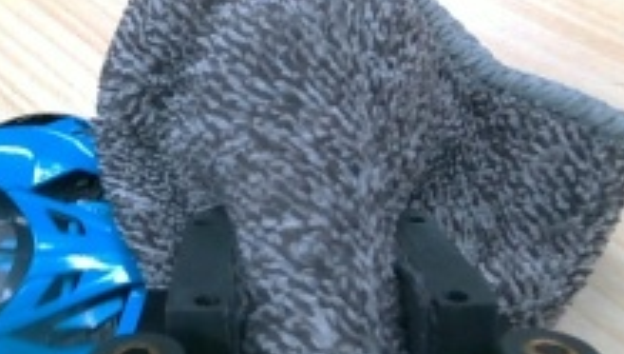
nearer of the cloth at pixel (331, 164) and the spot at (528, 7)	cloth at pixel (331, 164)
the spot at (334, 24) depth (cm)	9.6
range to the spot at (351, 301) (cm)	7.9
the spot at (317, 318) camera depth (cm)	7.7
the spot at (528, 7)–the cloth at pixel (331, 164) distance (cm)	11.5
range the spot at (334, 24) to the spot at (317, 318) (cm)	4.5
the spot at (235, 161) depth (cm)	9.1
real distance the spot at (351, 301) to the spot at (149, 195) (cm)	3.8
